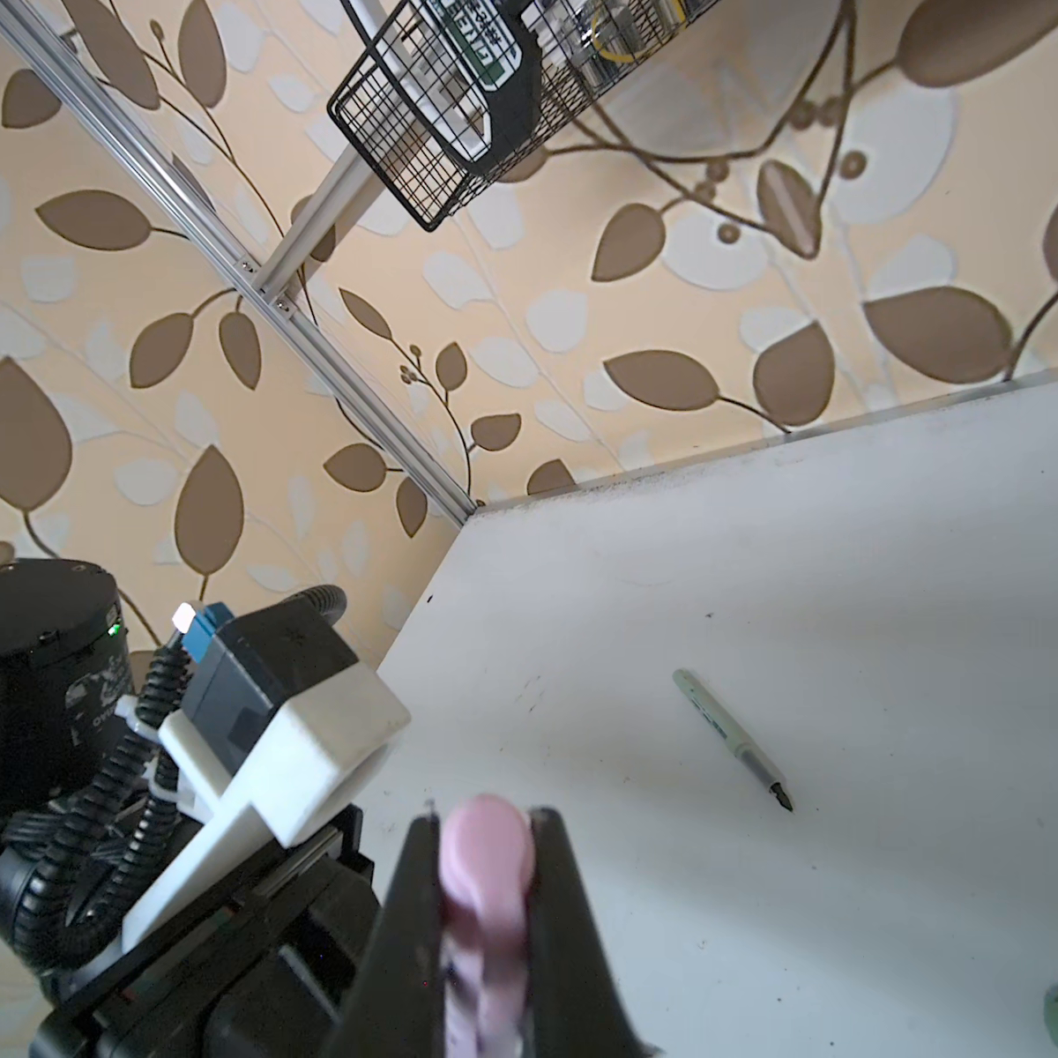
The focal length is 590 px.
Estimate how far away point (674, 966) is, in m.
0.314
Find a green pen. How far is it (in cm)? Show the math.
Location: (741, 743)
Edge pixels: (675, 671), (791, 801)
Apparent size = √((791 − 675)² + (801 − 671)²) = 174 px
Actual size ≈ 11.1 cm
Depth = focal length × actual size / apparent size = 590 × 11.1 / 174 = 37.6 cm
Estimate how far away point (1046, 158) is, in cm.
34.5
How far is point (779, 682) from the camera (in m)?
0.380
